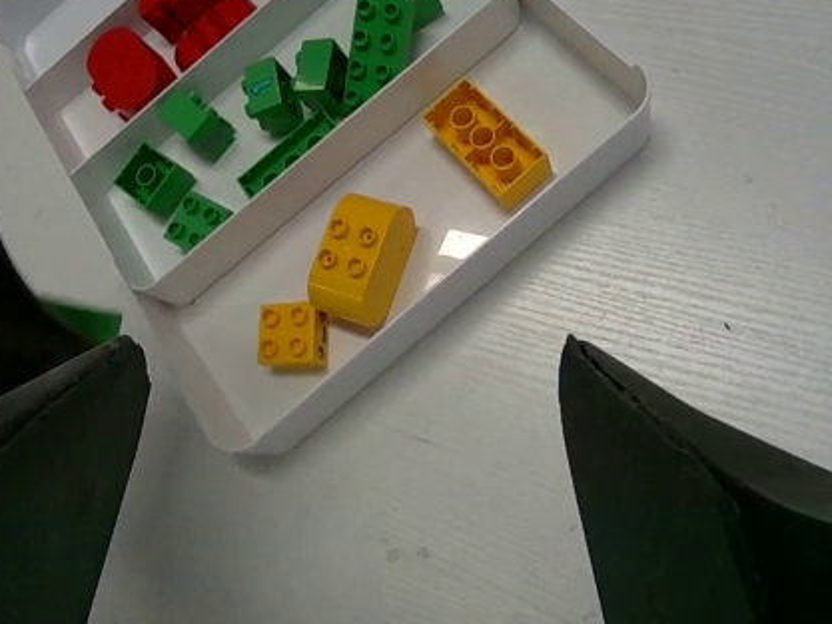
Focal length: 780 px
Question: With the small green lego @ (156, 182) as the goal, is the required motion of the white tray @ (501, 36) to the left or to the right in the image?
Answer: Left

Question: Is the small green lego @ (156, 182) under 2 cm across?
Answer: No

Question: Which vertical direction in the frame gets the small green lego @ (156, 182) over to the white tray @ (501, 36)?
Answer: Up

